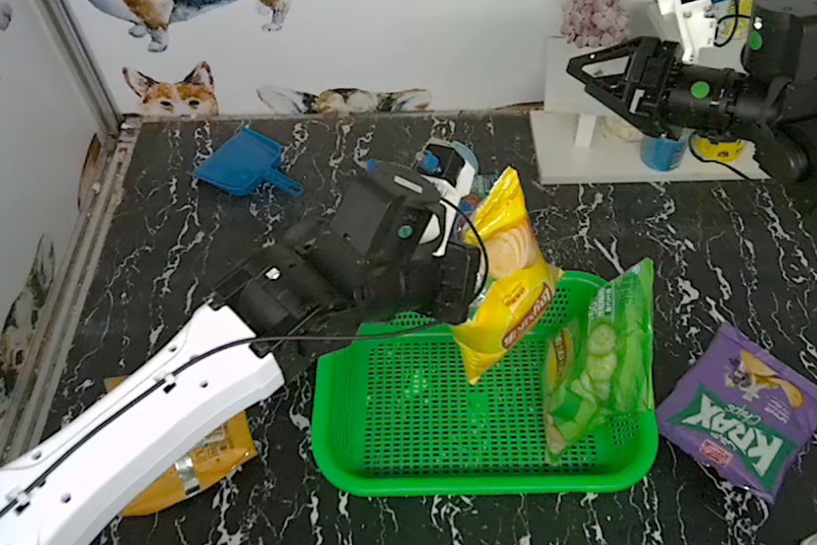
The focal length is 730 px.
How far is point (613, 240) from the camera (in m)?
1.079
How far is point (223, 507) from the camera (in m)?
0.844
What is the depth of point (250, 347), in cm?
46.5
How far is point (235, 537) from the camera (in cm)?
82.1
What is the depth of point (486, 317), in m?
0.716
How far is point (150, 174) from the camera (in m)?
1.173
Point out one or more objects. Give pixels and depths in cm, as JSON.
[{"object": "blue plastic dustpan", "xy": [249, 161], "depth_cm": 119.7}, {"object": "purple Krax snack bag", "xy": [747, 414], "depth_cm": 87.2}]
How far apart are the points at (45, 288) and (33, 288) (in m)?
0.030
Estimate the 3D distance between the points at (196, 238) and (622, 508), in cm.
68.6
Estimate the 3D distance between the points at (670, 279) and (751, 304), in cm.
11.0
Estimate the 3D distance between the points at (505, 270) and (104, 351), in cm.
58.0
